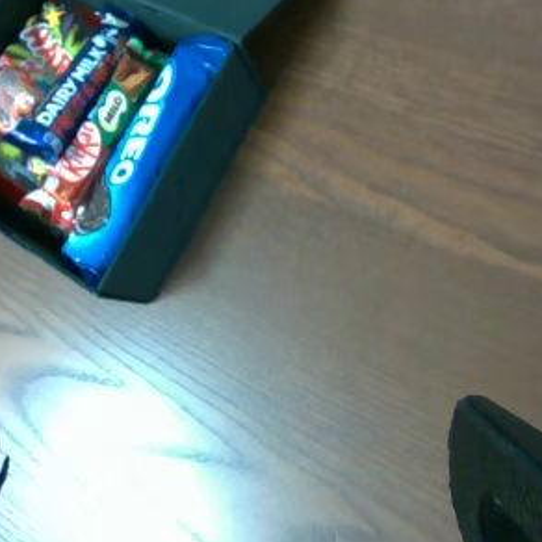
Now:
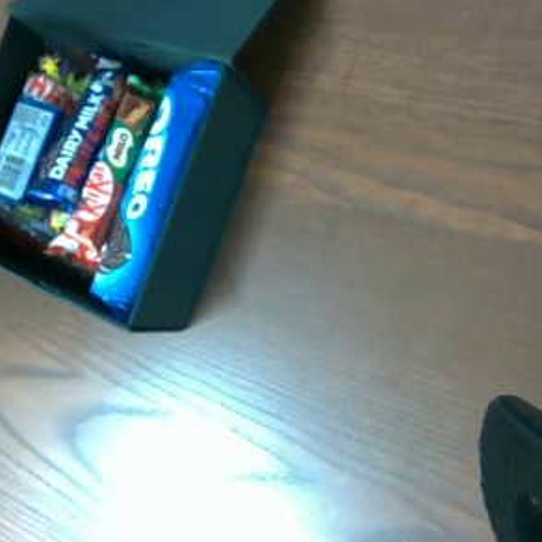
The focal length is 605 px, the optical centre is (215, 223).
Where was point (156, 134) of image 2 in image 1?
[153, 102]
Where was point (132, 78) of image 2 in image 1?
[134, 42]
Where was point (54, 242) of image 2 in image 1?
[32, 195]
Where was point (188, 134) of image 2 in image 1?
[185, 108]
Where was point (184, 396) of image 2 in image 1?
[140, 369]
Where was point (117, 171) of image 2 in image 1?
[107, 135]
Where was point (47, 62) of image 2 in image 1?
[50, 12]
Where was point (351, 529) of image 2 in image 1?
[287, 521]
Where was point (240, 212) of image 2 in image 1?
[223, 194]
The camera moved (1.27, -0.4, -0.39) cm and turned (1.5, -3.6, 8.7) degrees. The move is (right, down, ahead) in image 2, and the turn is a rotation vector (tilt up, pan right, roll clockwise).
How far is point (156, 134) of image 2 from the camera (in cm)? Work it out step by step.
Same point in image 1: (153, 102)
Lens distortion: small
Without the rotation = (153, 102) rotated by (-1.5, 3.6, -8.7) degrees = (175, 127)
Shift in x = 175 - 156 = 19 px
Pixels from centre = 175 - 215 = -40 px
Depth = (focal length * move right - pixels from centre * move ahead) / shift = (605 * 1.27 - (-40) * (-0.39)) / 19 = (768.35 - 15.6) / 19 = 752.75 / 19 = 39.6 cm
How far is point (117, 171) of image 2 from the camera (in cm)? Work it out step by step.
Same point in image 1: (107, 135)
Lens distortion: small
Without the rotation = (107, 135) rotated by (-1.5, 3.6, -8.7) degrees = (135, 166)
Shift in x = 135 - 117 = 18 px
Pixels from centre = 135 - 215 = -80 px
Depth = (focal length * move right - pixels from centre * move ahead) / shift = (605 * 1.27 - (-80) * (-0.39)) / 18 = (768.35 - 31.2) / 18 = 737.15 / 18 = 41.0 cm
